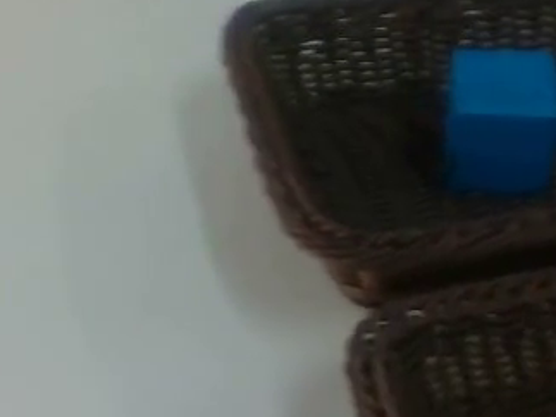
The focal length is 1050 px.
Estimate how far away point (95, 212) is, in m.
0.554
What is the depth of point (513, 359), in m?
0.448
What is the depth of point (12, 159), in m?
0.582
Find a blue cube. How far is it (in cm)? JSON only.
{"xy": [503, 133], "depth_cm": 50.4}
